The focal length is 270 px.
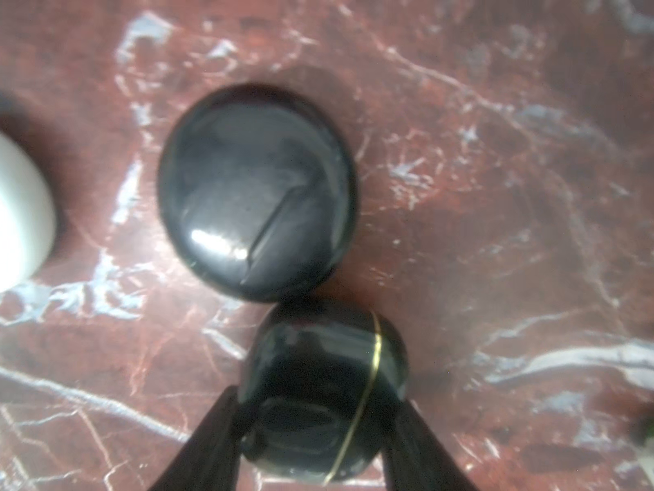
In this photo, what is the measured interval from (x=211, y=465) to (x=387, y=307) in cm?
6.2

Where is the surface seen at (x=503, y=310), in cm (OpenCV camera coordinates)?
(5.5, 1.9, 9.1)

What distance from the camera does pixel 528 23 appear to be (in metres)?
0.067

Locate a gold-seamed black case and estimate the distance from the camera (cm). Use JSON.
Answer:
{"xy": [327, 361], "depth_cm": 7.3}

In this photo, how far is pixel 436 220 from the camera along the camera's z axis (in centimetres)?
8.2

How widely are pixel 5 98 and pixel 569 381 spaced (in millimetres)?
192

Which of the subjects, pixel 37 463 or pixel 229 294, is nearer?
pixel 229 294

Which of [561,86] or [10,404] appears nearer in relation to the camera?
[561,86]

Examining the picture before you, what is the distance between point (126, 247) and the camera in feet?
0.277

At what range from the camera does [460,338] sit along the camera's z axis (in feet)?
0.308

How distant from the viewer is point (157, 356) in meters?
0.097

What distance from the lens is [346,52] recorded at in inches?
2.70

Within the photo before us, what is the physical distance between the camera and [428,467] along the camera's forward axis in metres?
0.063

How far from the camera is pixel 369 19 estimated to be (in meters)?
0.067

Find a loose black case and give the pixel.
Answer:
(258, 192)

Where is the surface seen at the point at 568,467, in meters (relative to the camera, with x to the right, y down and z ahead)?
(0.090, 0.077, 0.111)

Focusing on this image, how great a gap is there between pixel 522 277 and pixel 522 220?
1.7 centimetres

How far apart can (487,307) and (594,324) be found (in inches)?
1.31

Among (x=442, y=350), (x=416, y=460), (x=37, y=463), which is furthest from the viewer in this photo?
(x=37, y=463)
